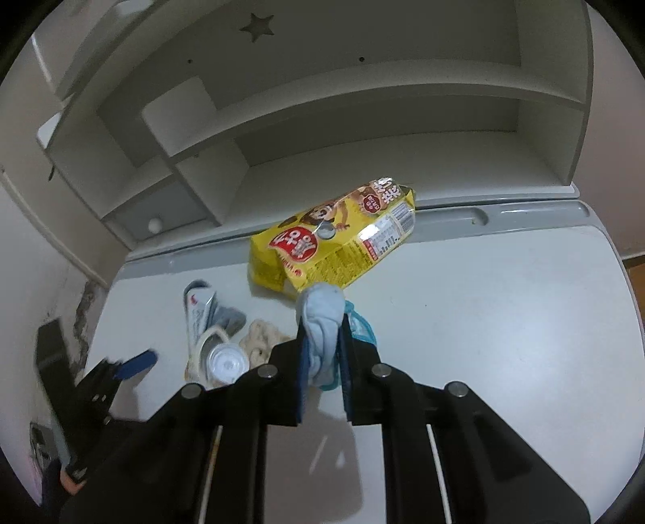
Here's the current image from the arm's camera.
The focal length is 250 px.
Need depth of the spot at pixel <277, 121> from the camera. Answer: about 19.9 centimeters
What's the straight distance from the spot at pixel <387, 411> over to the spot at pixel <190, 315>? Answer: about 20.5 centimeters
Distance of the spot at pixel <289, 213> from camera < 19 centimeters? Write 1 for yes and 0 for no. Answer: 0
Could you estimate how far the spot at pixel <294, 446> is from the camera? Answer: about 14.8 centimeters
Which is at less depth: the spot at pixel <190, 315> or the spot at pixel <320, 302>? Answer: the spot at pixel <320, 302>
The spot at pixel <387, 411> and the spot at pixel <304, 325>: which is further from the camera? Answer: the spot at pixel <304, 325>
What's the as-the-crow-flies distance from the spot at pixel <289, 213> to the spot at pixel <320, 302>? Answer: about 20.9 centimeters
